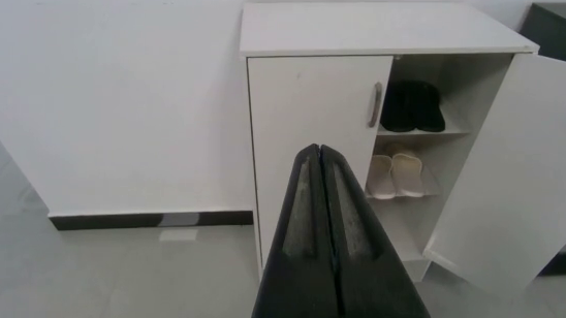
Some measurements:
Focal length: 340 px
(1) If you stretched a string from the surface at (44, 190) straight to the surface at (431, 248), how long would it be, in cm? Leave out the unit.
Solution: 113.2
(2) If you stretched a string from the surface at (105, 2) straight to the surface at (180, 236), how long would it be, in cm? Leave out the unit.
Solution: 70.9
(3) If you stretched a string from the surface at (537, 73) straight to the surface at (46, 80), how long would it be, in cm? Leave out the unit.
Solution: 101.8
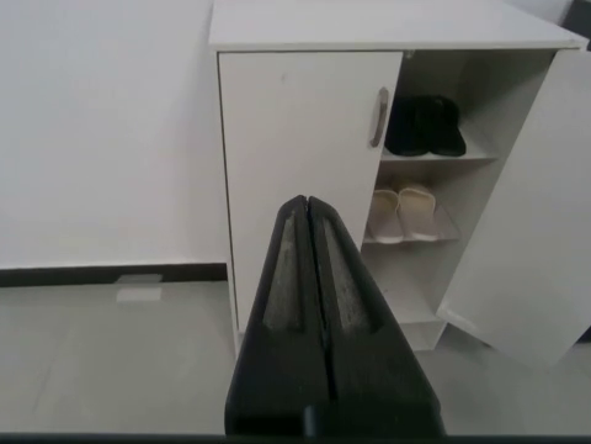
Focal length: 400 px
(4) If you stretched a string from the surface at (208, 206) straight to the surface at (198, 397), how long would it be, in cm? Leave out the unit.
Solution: 43.5
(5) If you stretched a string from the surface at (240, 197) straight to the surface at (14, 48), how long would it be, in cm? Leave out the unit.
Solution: 49.6
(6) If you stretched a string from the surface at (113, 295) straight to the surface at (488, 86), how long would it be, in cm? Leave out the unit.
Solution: 99.1
